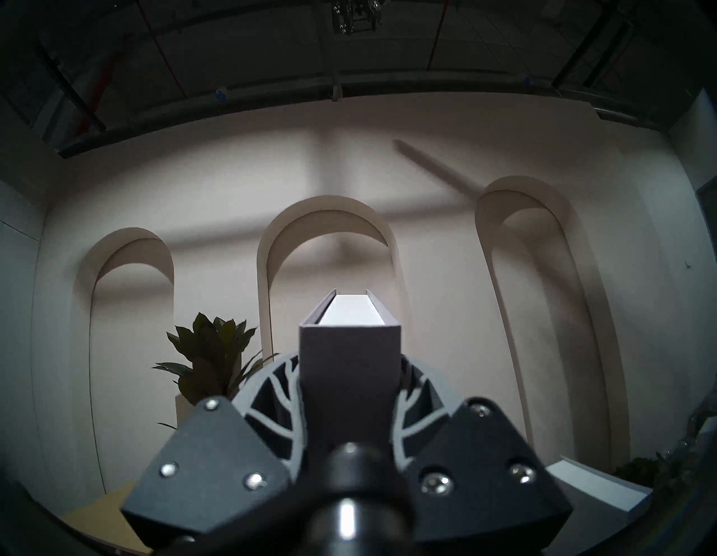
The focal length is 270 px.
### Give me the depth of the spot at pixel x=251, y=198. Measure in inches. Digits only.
63.4

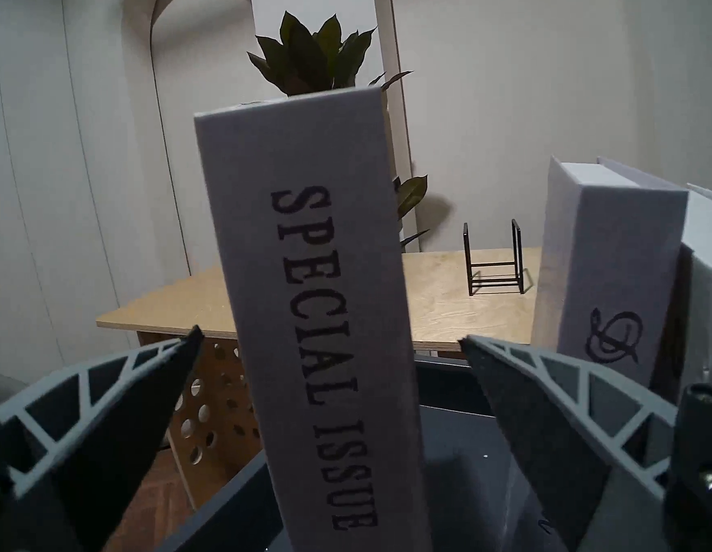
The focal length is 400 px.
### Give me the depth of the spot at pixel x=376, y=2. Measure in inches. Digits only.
47.5

